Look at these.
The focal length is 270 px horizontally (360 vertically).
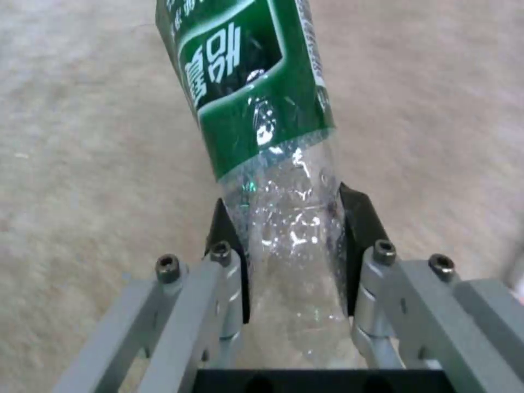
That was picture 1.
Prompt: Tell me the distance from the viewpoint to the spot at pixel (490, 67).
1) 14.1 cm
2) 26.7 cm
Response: 2

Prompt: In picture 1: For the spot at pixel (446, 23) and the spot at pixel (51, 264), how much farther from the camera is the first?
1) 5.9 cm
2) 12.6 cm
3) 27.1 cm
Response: 2

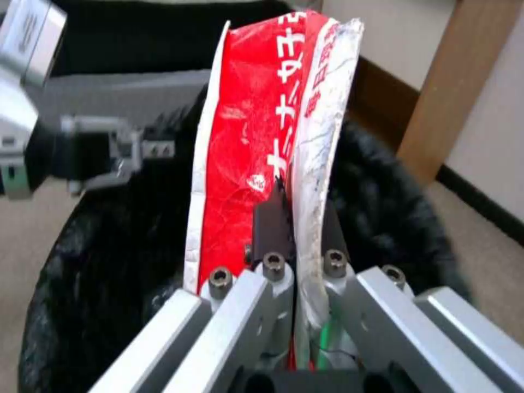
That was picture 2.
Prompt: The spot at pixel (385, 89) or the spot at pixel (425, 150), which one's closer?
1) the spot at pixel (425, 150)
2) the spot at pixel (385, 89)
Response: 1

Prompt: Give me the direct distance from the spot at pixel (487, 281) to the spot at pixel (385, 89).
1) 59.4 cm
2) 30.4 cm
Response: 1

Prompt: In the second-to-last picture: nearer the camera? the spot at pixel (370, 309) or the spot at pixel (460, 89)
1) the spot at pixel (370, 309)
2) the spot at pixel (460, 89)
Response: 1

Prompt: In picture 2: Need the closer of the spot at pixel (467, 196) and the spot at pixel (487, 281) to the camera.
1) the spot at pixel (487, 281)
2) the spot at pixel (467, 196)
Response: 1

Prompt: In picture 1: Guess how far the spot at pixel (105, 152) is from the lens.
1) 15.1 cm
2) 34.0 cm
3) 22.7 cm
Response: 1

